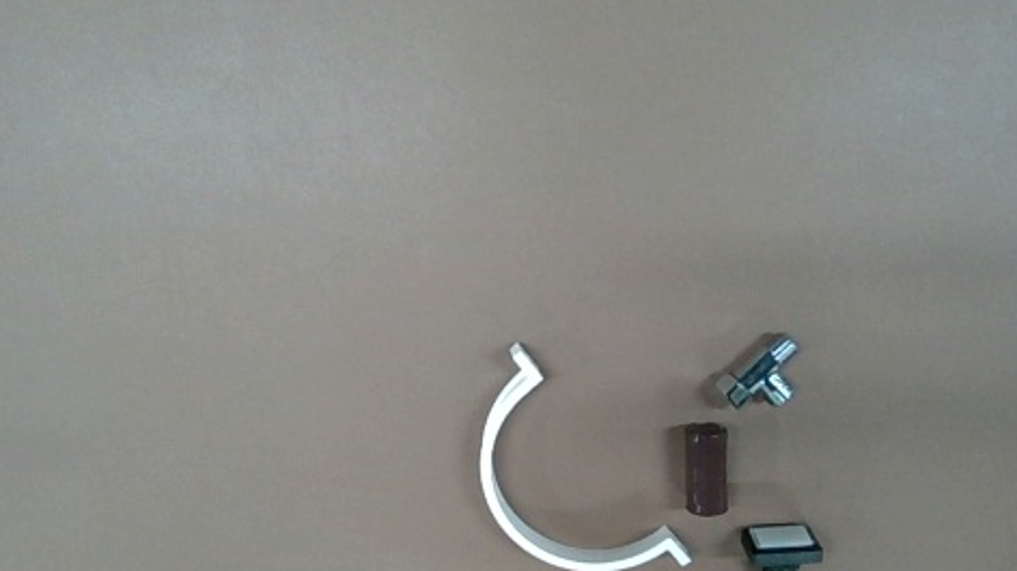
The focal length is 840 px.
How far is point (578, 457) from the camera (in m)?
0.605
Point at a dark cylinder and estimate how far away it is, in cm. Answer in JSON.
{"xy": [707, 440], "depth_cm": 57.5}
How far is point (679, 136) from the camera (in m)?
0.548
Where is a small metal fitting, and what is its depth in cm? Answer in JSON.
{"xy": [759, 375], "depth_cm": 56.8}
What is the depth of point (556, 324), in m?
0.581
